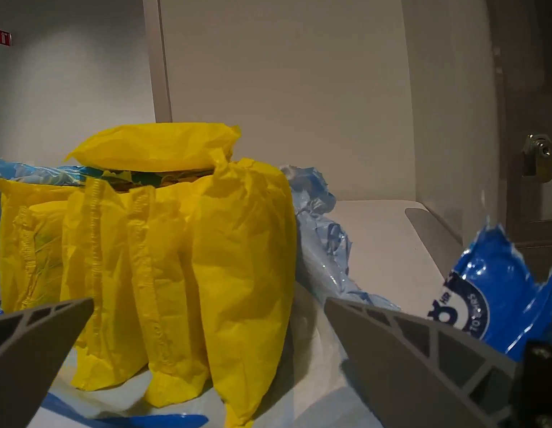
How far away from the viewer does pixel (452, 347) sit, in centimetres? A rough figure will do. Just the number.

8

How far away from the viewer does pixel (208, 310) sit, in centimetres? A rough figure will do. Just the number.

12

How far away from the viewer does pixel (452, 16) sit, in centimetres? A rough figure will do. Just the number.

33

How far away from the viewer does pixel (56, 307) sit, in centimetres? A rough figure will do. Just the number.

9

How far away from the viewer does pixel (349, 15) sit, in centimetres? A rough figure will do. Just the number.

59

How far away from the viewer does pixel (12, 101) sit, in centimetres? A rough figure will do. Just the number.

248

